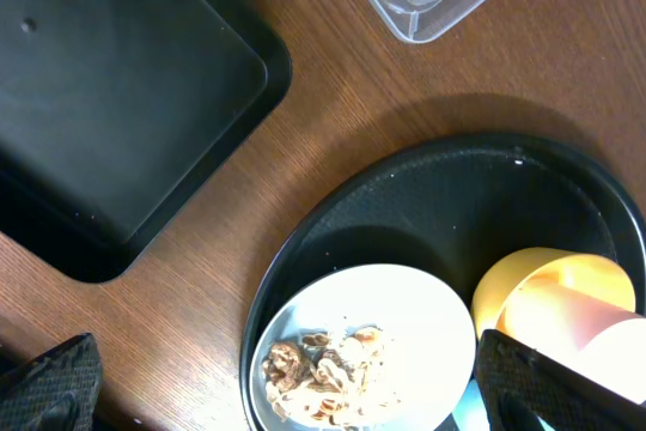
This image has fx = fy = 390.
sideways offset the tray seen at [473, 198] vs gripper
Right: 14.2 centimeters
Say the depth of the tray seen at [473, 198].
About 30.3 centimeters
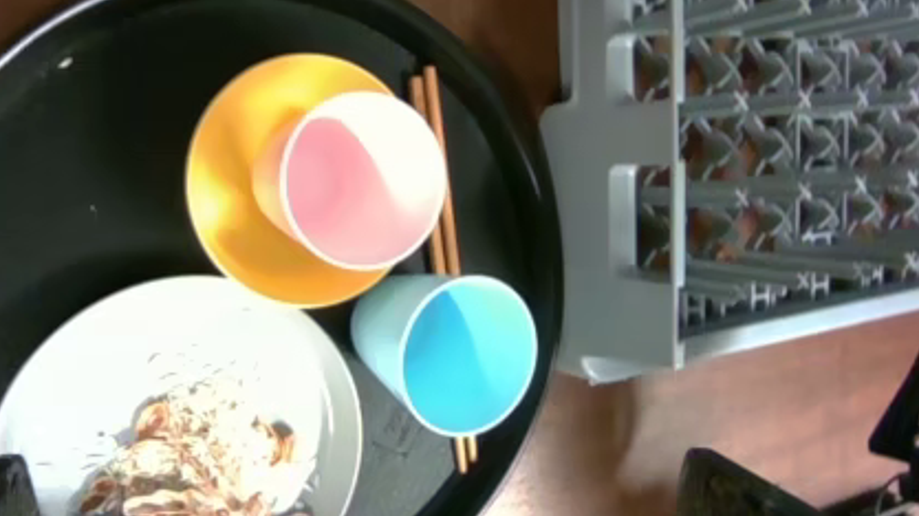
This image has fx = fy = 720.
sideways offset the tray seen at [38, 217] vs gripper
Left: 15.3 centimeters
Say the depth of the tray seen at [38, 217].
About 33.9 centimeters
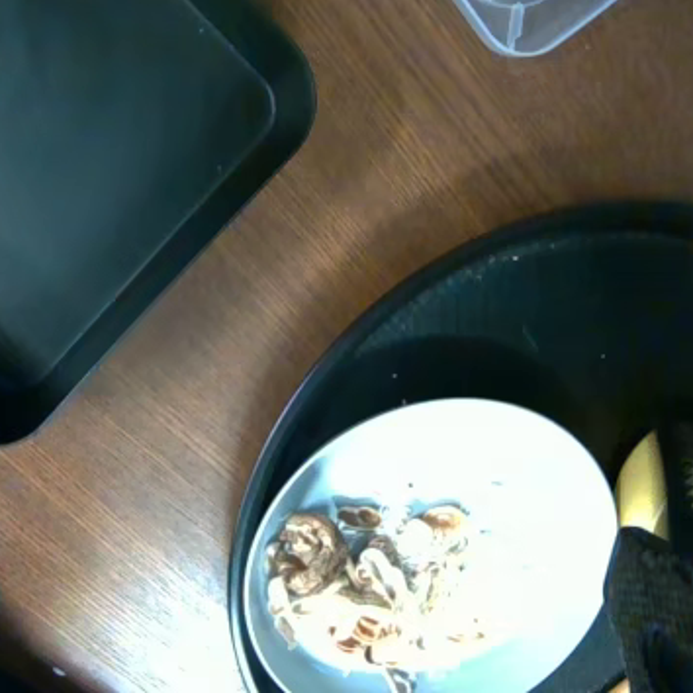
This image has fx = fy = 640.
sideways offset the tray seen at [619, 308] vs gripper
Right: 15.0 centimeters
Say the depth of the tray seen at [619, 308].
About 30.2 centimeters
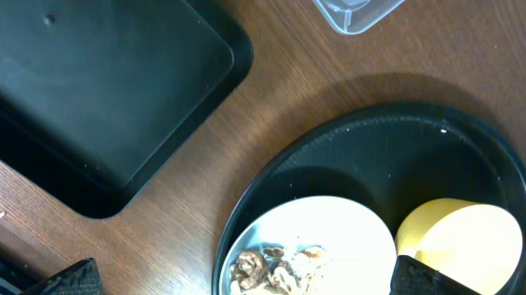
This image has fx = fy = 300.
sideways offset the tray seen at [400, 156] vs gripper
Right: 15.3 centimeters
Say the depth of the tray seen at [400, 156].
About 30.4 centimeters
